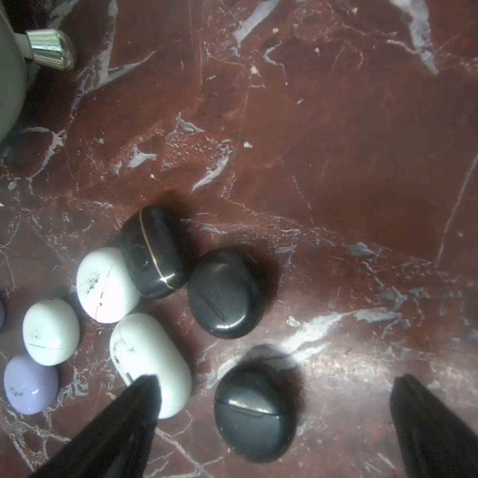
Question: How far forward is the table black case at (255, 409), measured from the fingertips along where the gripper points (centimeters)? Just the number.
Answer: 2.8

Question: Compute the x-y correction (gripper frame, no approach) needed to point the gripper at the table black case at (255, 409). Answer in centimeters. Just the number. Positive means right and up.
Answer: (-1.0, -5.5)

